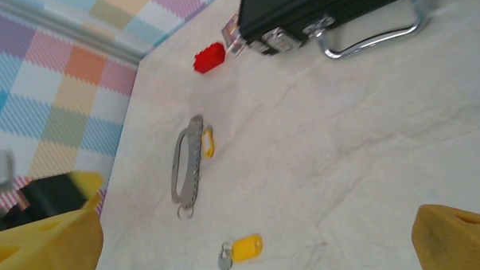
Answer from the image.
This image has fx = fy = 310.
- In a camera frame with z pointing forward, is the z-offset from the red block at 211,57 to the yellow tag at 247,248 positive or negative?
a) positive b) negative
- b
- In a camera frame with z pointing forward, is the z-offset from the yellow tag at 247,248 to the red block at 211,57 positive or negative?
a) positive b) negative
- a
